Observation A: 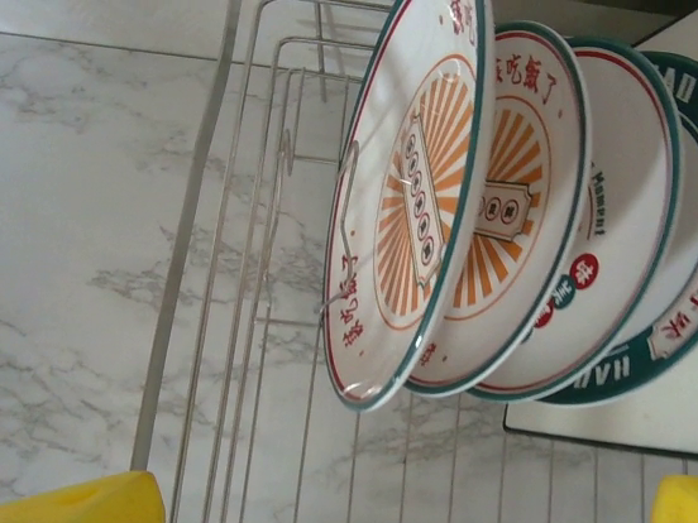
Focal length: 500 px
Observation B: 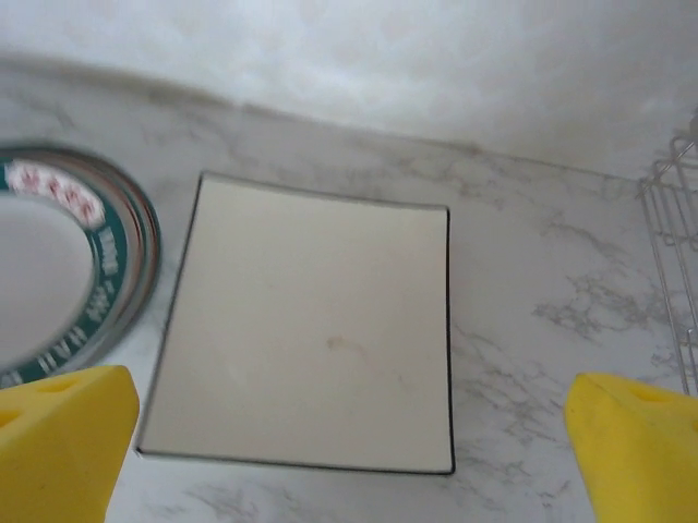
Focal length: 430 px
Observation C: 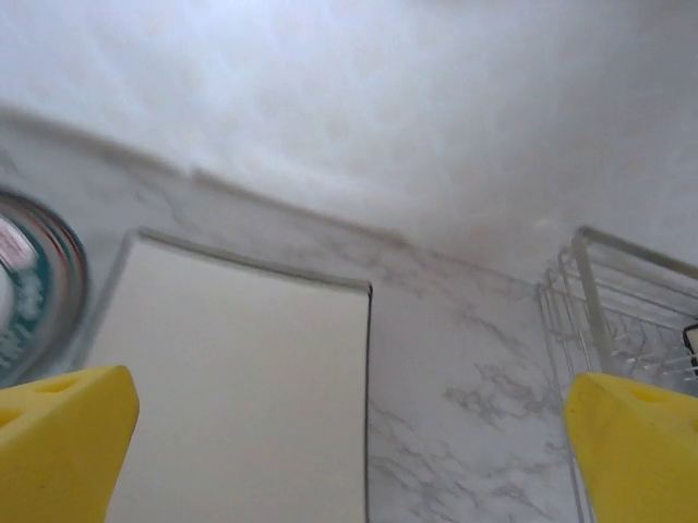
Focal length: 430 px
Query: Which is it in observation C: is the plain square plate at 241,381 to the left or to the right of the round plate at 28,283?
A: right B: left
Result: A
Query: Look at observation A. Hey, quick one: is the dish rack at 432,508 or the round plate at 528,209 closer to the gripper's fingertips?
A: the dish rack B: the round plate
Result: B
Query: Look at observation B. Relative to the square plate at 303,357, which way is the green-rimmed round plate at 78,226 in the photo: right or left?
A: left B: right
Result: A
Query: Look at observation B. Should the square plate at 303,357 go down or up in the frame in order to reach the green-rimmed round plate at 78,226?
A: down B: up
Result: B
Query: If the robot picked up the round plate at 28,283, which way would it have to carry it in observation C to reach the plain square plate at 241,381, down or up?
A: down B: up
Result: A
